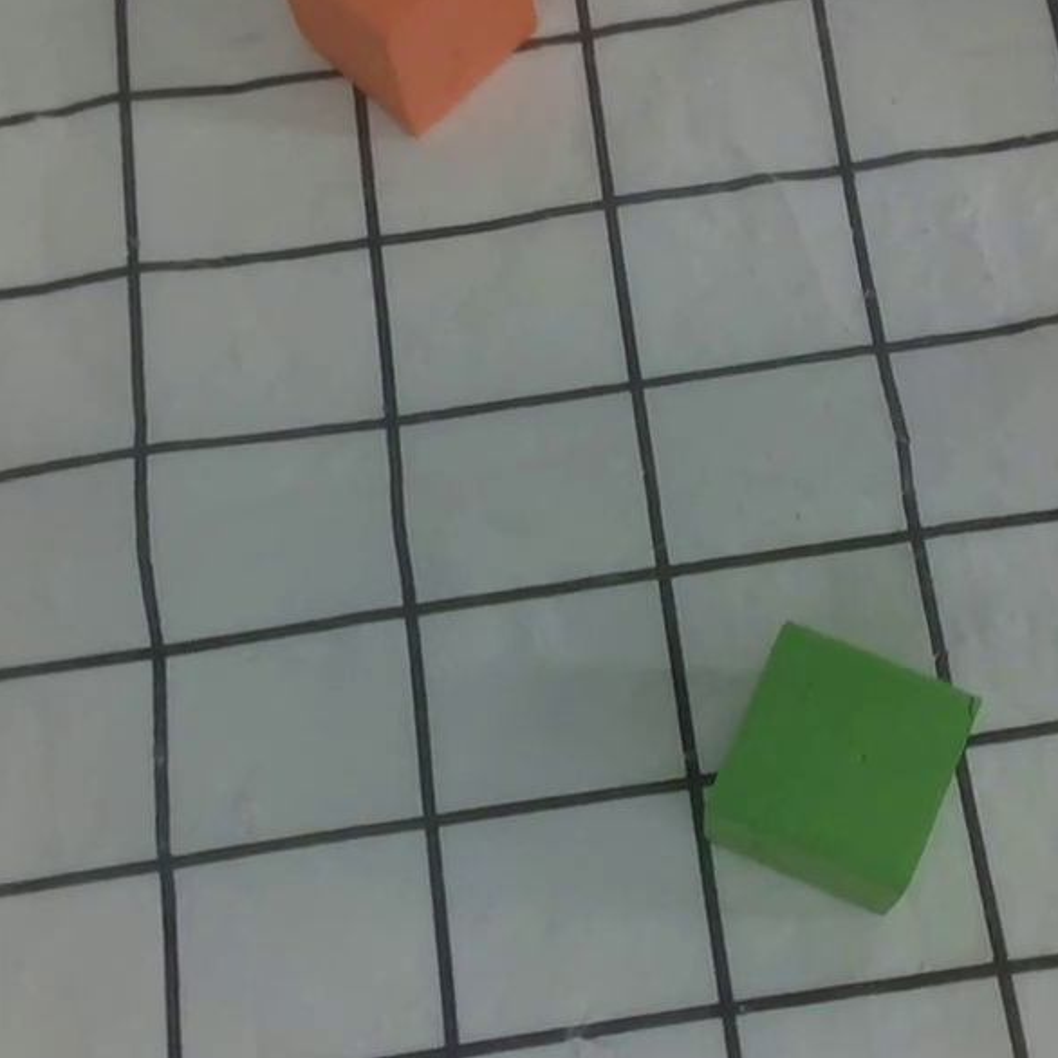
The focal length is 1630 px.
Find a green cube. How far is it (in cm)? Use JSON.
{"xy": [840, 764], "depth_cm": 26.2}
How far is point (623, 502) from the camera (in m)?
0.31
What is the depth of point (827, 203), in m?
0.33
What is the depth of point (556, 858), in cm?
29.1
